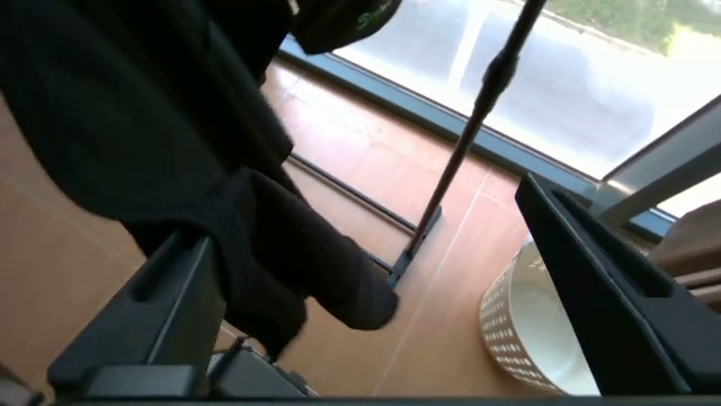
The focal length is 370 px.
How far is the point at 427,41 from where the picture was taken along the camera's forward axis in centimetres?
121.7

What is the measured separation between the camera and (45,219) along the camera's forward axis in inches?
48.18

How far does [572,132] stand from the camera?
1.22 m

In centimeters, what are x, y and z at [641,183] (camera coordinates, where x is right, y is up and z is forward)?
(80.4, 6.4, 103.1)

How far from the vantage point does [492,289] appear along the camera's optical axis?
1.01m

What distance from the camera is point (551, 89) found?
3.734ft

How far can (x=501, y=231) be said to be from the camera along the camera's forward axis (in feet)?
4.09

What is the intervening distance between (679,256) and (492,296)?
0.58 meters

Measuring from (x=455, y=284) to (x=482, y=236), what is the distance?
195 millimetres

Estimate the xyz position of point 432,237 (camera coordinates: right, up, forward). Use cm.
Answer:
(24.1, -10.7, 122.3)

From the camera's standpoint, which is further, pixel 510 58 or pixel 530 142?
pixel 530 142

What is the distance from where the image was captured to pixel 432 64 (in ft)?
4.25

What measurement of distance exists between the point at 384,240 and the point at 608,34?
833 millimetres

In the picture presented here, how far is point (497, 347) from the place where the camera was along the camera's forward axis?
1.01m

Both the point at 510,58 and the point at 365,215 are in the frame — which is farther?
the point at 365,215

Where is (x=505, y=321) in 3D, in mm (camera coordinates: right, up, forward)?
(350, -280, 877)

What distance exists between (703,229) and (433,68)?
0.94 meters

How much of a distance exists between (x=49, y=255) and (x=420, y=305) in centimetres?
122.6

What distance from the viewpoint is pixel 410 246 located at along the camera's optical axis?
111.2cm

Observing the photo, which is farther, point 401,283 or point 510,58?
point 401,283

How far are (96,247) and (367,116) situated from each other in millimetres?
1031
